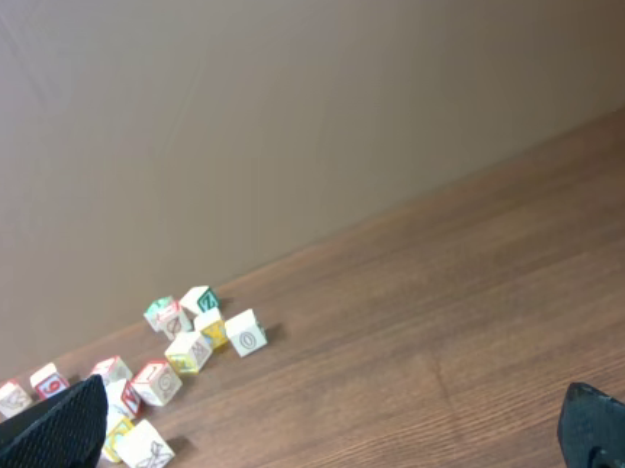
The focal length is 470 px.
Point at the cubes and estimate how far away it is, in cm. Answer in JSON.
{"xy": [164, 364], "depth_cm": 46.1}
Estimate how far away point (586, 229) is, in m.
0.419
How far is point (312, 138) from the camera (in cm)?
59.1
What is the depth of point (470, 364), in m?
0.340
